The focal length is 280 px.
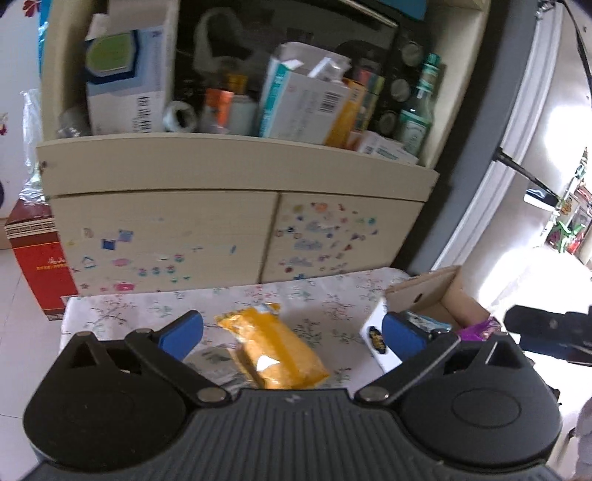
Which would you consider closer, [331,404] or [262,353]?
[331,404]

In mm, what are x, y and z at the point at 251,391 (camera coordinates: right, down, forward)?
(-10, 35, 60)

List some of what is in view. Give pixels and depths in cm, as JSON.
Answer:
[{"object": "floral tablecloth", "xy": [148, 307], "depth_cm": 31.7}, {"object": "cabinet", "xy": [167, 229], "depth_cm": 29.0}, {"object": "orange snack packet", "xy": [272, 350], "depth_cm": 26.8}]

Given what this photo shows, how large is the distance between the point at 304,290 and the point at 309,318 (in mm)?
55

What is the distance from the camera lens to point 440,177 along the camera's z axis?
1.569ft

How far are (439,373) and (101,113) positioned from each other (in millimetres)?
322

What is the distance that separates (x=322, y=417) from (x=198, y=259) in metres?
0.309

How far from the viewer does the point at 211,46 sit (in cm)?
25.7

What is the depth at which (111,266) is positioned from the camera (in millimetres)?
287

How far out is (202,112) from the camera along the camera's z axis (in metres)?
0.269

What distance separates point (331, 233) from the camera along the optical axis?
395 millimetres

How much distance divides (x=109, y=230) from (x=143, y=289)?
0.336 ft

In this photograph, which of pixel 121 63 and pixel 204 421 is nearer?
pixel 204 421

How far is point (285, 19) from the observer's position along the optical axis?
263mm

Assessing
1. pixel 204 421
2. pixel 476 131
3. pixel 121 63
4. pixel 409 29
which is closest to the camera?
pixel 204 421

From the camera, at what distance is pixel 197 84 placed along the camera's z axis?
0.275 m

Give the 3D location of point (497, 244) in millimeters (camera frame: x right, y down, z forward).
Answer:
(412, -8, 443)

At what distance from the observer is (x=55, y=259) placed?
0.406 m
